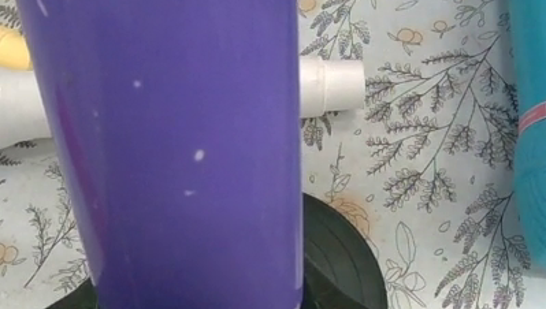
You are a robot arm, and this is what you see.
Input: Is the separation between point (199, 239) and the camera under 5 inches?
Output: yep
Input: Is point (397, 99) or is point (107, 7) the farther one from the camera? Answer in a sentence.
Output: Point (397, 99), it's more distant.
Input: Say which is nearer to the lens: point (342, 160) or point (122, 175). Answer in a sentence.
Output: Point (122, 175) is in front.
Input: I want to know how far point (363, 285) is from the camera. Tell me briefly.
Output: 10.3 inches.
